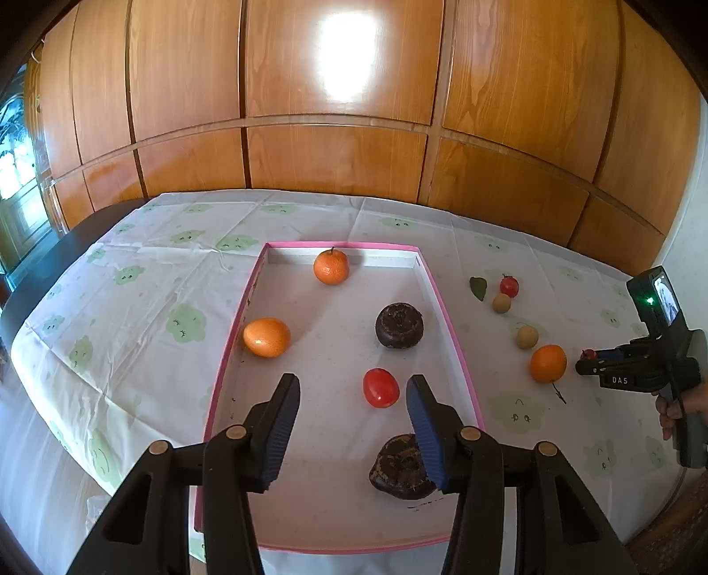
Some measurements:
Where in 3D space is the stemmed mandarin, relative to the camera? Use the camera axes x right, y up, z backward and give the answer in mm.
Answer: (-21, 43, -282)
